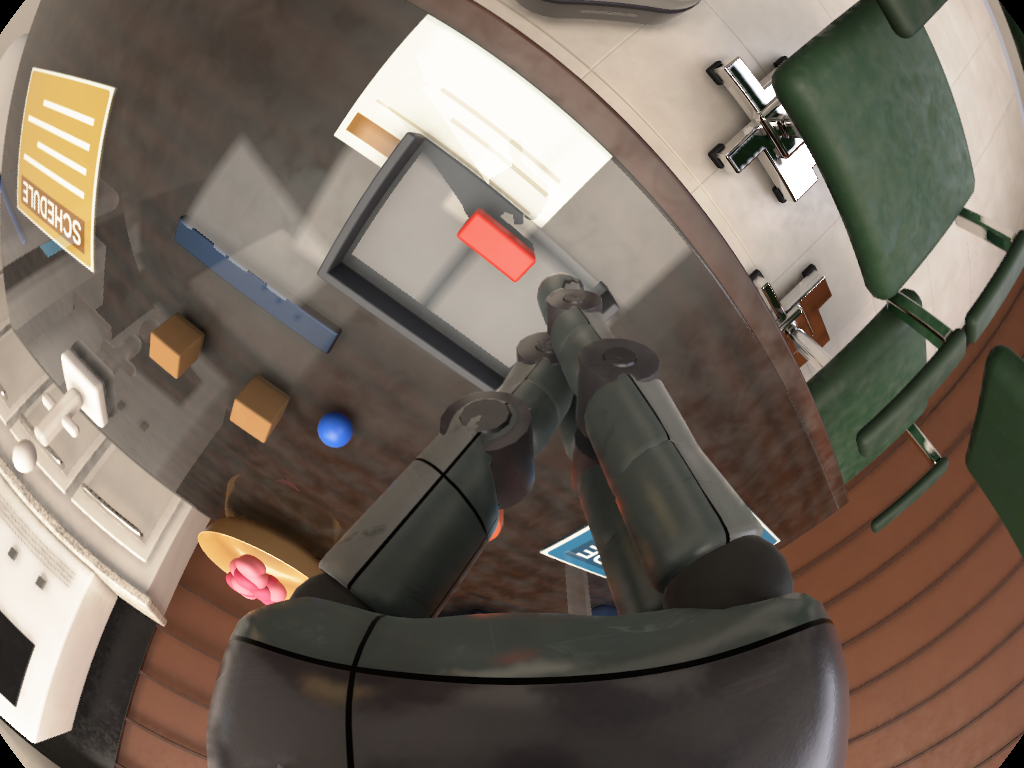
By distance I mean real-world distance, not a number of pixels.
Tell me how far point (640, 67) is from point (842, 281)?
1081 mm

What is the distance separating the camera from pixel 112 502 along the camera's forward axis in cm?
65.4

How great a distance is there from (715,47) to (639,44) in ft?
0.777

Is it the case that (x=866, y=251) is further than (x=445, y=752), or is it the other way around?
(x=866, y=251)

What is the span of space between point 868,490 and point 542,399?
2.357 metres

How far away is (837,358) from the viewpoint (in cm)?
62.9

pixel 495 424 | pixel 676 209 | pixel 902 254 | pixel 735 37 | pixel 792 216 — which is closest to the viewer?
pixel 495 424

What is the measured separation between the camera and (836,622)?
1080 mm

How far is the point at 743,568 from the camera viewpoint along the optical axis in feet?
0.118

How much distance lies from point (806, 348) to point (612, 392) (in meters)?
1.274

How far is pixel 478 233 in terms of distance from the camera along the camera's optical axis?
0.793 ft

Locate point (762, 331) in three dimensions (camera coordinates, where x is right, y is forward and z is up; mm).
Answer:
(256, 320, 54)

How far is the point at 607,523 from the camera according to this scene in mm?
72

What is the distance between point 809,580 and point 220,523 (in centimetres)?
239.9

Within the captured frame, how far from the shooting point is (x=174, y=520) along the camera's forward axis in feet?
2.709

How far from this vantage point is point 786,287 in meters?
1.049

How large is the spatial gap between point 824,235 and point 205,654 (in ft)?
9.965

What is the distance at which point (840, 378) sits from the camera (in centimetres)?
60.9

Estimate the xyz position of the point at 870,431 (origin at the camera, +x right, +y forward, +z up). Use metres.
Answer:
(0.640, 0.445, -0.085)

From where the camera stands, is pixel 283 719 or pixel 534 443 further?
pixel 534 443

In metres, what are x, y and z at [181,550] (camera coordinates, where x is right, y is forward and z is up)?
(-1.268, 0.932, -0.639)

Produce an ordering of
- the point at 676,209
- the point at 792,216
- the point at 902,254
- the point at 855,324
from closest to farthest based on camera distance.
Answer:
the point at 676,209 < the point at 902,254 < the point at 792,216 < the point at 855,324

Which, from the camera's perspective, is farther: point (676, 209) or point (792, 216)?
point (792, 216)
